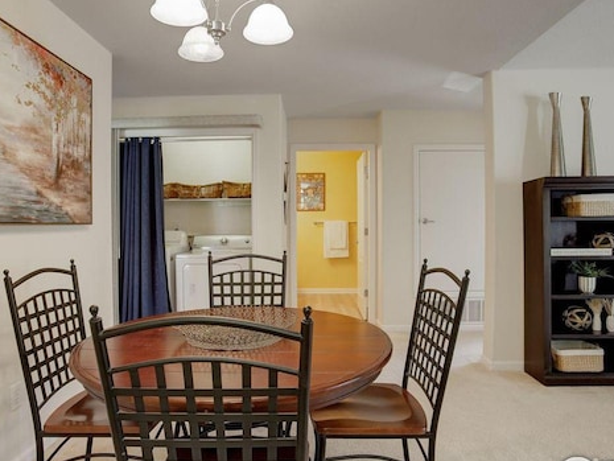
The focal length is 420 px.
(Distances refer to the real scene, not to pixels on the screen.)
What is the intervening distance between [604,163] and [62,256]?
379 cm

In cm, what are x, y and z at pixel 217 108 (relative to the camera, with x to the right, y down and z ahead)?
(-80, -108, 376)

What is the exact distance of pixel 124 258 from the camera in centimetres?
369

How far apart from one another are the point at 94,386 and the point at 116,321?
2319 millimetres

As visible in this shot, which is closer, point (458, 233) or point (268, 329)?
point (268, 329)

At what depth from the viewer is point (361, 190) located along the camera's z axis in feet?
16.9

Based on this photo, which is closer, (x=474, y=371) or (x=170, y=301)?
(x=474, y=371)

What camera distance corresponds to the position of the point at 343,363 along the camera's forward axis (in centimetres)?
128

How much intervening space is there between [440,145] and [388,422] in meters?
3.54

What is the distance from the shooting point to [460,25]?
99.0 inches

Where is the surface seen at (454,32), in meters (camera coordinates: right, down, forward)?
(0.89, -1.19, 2.60)

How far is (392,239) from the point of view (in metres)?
4.49

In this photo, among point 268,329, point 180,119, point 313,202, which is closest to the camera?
point 268,329

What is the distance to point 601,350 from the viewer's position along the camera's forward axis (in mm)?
2997

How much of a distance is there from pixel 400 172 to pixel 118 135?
2.80m

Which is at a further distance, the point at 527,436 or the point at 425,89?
the point at 425,89

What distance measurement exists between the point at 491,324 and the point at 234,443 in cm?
293

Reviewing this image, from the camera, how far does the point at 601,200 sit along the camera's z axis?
2.93 meters

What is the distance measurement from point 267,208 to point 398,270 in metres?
1.62

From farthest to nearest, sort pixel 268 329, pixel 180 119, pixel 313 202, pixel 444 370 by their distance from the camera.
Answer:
pixel 313 202, pixel 180 119, pixel 444 370, pixel 268 329

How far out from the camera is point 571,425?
7.74 feet

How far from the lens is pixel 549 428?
7.65ft

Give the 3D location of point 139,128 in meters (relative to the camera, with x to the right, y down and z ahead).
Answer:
(-1.49, -0.90, 3.72)
